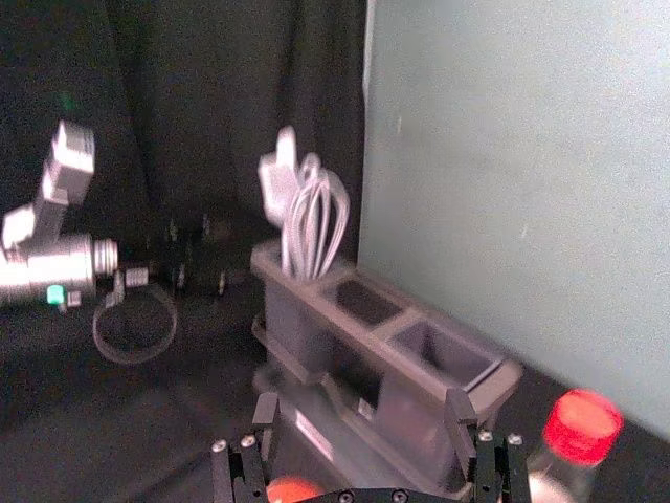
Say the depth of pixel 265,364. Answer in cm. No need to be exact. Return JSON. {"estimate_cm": 48}
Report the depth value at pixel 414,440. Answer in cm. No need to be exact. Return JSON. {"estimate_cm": 28}
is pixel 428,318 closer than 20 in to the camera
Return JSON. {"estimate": true}
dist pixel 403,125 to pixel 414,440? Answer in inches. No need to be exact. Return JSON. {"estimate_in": 30}
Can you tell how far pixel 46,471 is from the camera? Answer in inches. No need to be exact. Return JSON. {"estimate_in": 14}
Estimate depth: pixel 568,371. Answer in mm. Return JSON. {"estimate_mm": 793}
